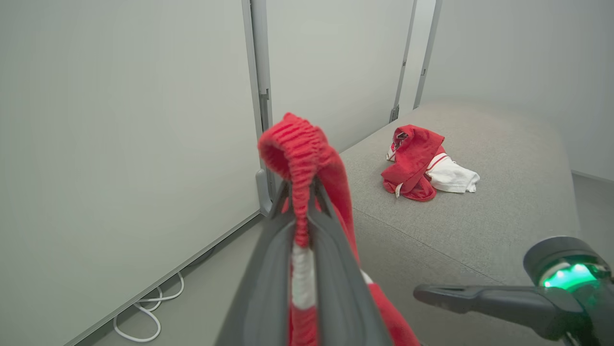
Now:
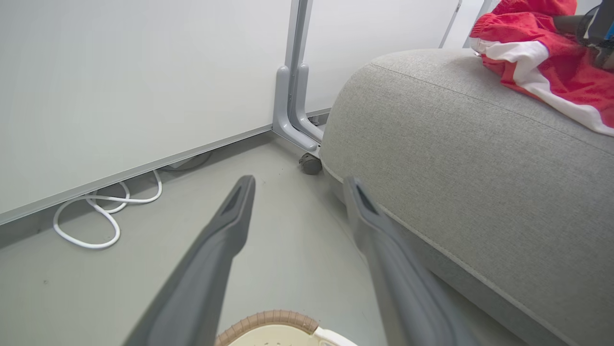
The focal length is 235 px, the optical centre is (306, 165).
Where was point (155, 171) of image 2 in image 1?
[179, 271]
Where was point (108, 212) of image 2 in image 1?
[149, 311]
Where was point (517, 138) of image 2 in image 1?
[393, 240]
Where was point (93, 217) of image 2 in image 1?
[139, 316]
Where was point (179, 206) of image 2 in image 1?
[198, 295]
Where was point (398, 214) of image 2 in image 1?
hidden
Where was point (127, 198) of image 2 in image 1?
[161, 297]
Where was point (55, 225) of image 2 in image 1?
[115, 327]
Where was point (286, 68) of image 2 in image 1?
[262, 170]
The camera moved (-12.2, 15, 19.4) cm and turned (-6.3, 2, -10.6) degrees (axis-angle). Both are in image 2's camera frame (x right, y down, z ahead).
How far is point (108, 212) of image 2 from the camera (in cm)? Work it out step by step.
In image 1: (149, 311)
Lens distortion: too large to triangulate
Depth by eye ≈ 45.2 cm
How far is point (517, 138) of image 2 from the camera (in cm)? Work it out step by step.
In image 1: (393, 240)
Lens distortion: too large to triangulate
Depth by eye ≈ 26.5 cm
